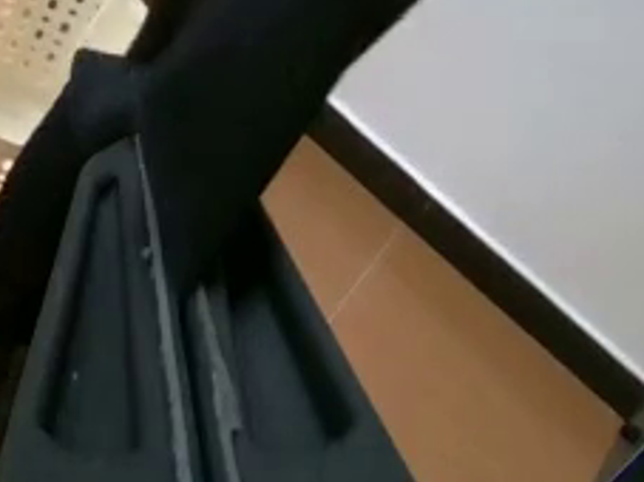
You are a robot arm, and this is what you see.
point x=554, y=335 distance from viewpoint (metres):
1.80
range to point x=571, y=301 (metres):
1.75
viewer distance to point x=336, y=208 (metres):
1.75
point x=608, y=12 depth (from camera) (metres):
1.43
